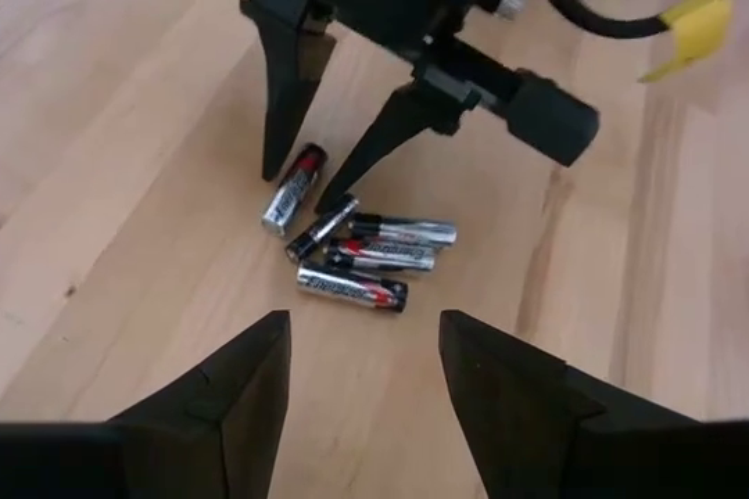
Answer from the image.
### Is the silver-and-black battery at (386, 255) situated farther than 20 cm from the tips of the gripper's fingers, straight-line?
No

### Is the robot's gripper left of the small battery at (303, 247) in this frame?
No

